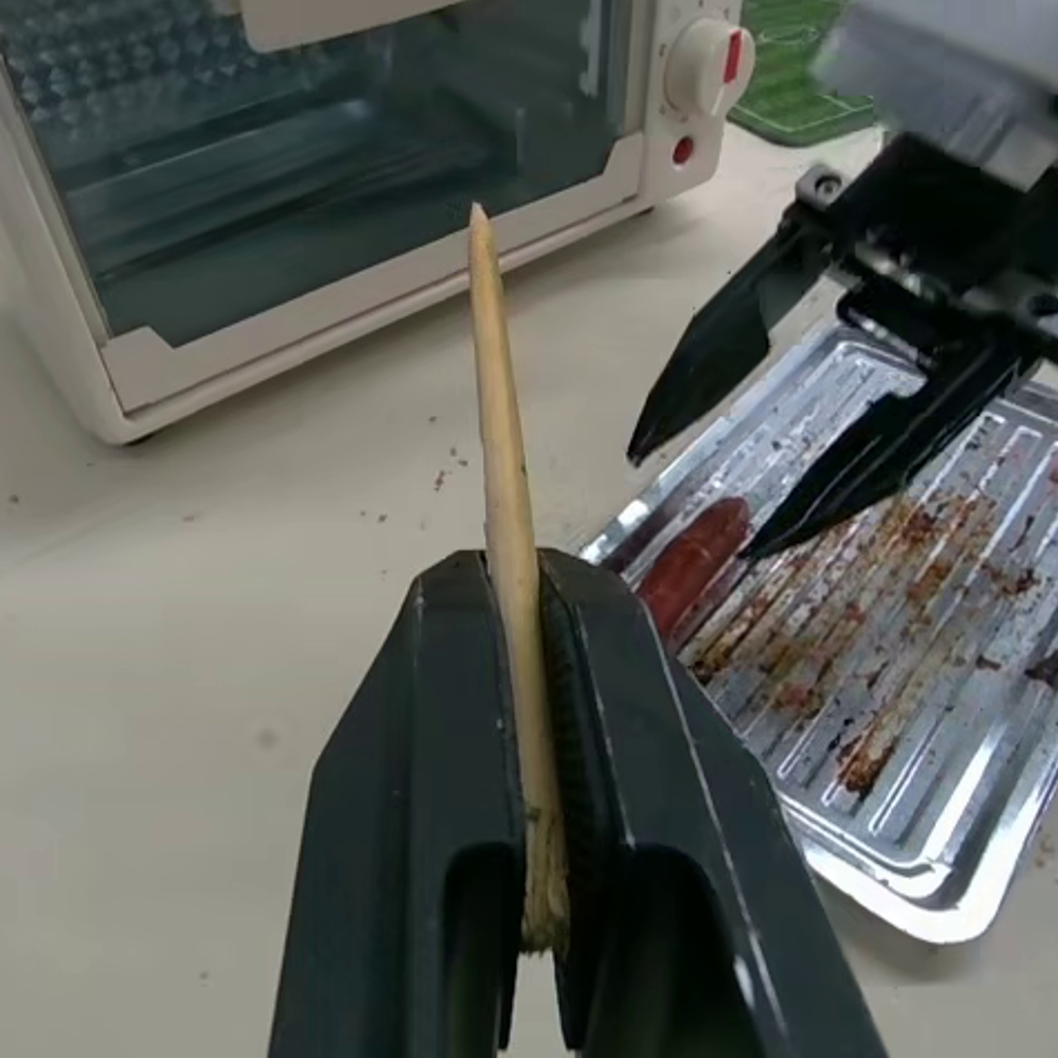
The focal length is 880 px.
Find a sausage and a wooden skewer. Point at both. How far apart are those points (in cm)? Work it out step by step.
Sausage: at (716, 535), depth: about 29.1 cm
Wooden skewer: at (513, 551), depth: about 9.0 cm
Offset in the image plane: about 8.5 cm
Depth offset = 29.1 - 9.0 = 20.1 cm
Distance = sqrt(offset in the image plane^2 + depth offset^2) = sqrt(8.5^2 + 20.1^2) = 21.8 cm
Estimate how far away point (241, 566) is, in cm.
31.0
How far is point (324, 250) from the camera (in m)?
0.334
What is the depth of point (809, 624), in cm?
27.0
